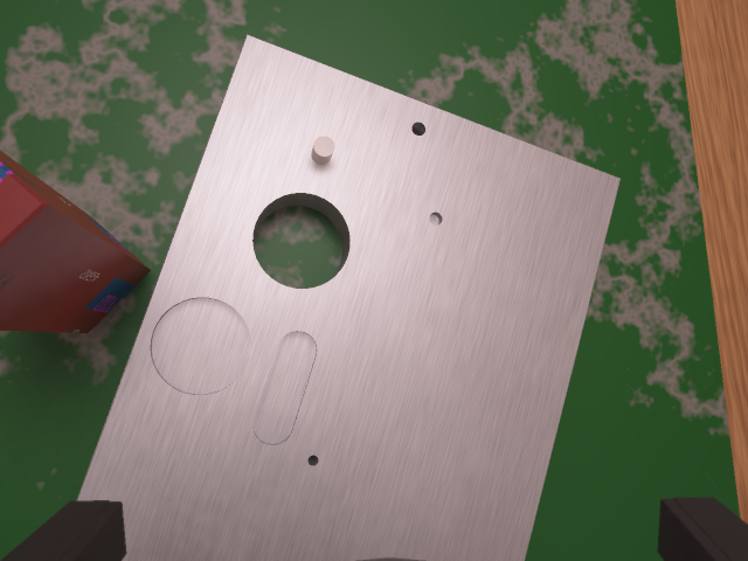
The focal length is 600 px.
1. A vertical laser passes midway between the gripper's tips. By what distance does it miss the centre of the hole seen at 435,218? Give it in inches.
Approximately 4 in
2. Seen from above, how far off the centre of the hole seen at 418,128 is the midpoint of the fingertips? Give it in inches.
Approximately 5 in
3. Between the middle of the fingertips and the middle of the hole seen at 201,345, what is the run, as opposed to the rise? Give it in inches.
Approximately 2 in
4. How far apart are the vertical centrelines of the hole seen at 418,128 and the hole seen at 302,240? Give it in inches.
Approximately 3 in
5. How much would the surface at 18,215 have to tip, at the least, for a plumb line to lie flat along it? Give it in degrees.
Approximately 89 deg
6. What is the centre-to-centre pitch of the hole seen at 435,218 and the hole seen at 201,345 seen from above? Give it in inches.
Approximately 4 in
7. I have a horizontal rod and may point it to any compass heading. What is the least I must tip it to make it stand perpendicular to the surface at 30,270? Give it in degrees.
Approximately 0 deg
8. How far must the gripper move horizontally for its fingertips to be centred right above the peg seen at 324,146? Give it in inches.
Approximately 4 in
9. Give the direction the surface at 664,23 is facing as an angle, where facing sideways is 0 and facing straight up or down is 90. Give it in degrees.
Approximately 90 deg
